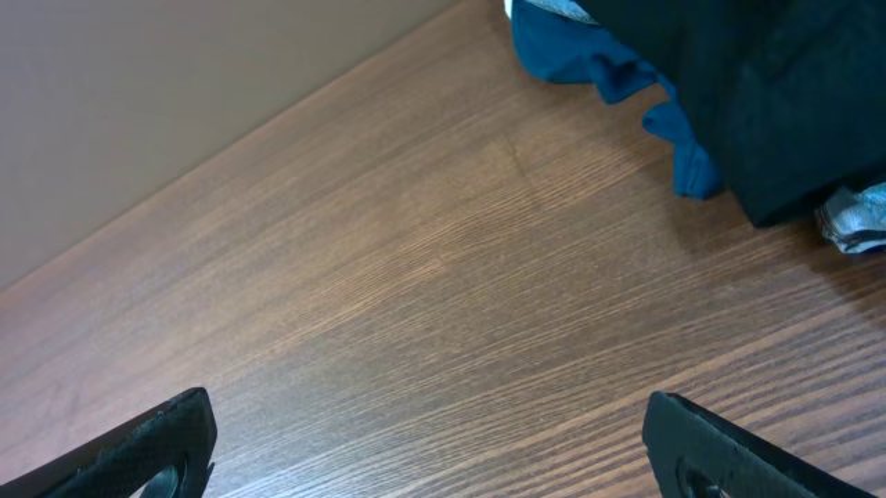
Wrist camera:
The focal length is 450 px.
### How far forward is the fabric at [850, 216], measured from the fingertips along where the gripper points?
The fabric at [850, 216]: 9.8 cm.

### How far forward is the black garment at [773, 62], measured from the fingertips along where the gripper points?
The black garment at [773, 62]: 13.5 cm.

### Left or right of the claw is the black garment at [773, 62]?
Hmm, right.

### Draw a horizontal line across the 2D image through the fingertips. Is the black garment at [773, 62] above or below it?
In the 2D image, the black garment at [773, 62] is above the fingertips.

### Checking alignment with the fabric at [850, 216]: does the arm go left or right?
Right for the fabric at [850, 216].

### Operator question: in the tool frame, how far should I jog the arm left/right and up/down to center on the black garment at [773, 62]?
The gripper should go 14.2 cm to the right and 6.4 cm up.

